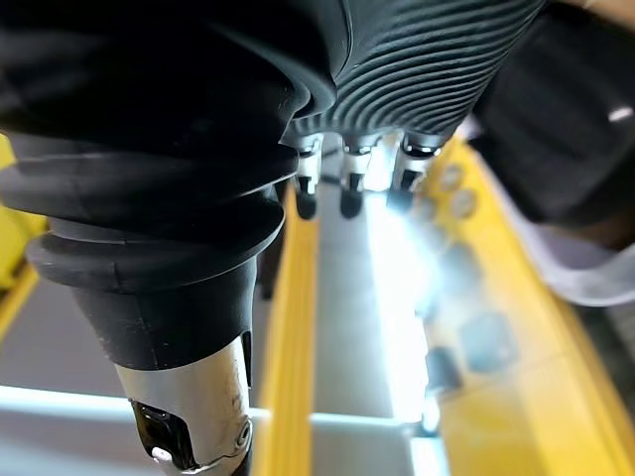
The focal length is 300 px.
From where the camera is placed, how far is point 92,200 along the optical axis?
0.178ft

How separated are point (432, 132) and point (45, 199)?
0.368 ft

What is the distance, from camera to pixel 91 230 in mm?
62

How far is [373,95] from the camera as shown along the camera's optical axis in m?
0.09

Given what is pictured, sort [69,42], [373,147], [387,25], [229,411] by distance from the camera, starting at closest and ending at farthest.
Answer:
1. [69,42]
2. [387,25]
3. [229,411]
4. [373,147]

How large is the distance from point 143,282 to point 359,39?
0.07m

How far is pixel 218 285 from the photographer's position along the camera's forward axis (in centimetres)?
7.5

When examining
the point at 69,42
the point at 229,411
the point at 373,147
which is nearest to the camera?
the point at 69,42

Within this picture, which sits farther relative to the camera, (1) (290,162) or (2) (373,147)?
(2) (373,147)

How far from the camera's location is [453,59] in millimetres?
80

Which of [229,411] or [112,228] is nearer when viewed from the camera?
[112,228]

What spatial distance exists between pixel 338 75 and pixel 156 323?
0.252ft

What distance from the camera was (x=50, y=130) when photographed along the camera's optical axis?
0.05 meters

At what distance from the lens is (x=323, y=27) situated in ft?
0.18

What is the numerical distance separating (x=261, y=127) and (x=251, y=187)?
0.49 inches

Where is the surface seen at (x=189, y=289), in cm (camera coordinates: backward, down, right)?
(-7.1, 0.9, -2.8)

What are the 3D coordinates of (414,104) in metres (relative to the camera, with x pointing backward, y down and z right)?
(-0.094, -0.045, 0.033)

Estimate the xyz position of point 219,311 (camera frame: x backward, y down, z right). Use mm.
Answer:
(-79, 16, -23)

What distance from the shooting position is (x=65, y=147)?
0.05 m

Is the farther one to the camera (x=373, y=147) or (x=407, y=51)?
(x=373, y=147)

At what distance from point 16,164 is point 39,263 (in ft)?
0.07

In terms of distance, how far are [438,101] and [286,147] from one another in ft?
0.18

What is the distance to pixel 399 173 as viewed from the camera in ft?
0.54
